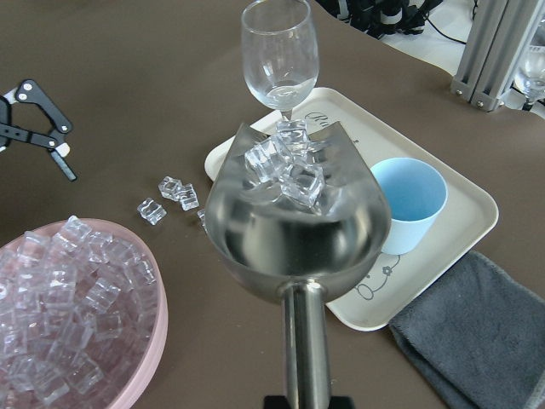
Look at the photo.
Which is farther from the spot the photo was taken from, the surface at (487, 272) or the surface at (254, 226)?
That's the surface at (487, 272).
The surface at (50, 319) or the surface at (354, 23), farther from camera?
The surface at (354, 23) is more distant.
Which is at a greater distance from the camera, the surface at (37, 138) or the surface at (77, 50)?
The farther one is the surface at (77, 50).
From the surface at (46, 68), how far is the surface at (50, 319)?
52.0 centimeters
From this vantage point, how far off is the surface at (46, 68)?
Roughly 69.9 centimeters.
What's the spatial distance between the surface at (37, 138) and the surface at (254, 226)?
30.5 centimeters
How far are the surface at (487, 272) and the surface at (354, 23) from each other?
~56.7 centimeters
